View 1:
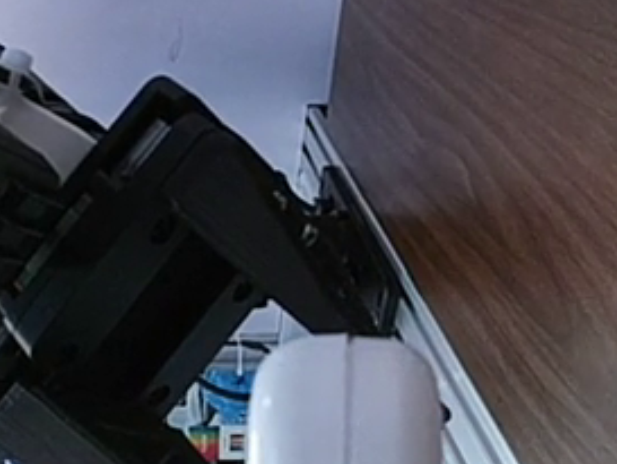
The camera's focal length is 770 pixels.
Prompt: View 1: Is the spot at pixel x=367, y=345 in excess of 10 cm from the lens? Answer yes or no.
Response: No.

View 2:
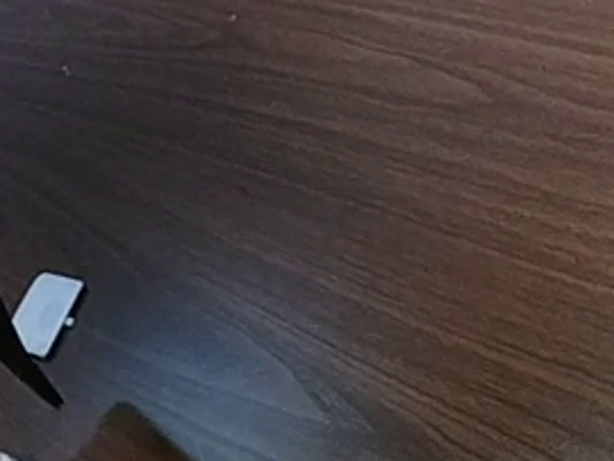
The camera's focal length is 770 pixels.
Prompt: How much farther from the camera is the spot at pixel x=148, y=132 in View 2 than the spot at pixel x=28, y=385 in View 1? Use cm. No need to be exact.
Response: 31 cm.

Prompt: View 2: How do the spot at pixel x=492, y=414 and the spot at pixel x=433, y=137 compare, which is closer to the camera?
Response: The spot at pixel x=492, y=414.

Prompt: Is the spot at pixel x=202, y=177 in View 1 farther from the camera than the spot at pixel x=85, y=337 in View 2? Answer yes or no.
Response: No.

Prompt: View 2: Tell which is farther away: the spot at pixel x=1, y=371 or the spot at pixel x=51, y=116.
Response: The spot at pixel x=51, y=116.

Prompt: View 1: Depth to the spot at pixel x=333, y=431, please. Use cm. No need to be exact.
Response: 6 cm.

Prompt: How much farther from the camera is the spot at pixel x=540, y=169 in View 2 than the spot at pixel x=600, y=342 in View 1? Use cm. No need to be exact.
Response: 8 cm.

